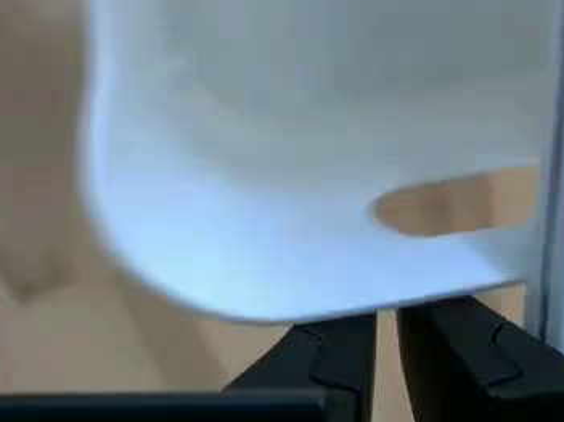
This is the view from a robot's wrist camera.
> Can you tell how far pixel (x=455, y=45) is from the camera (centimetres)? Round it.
14 cm
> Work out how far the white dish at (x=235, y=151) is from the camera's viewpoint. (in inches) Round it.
6 in
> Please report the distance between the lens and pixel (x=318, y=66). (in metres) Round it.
0.14 m
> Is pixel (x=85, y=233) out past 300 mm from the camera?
no
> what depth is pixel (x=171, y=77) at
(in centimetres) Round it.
14 cm
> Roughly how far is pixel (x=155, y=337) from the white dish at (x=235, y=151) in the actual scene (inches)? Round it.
3 in
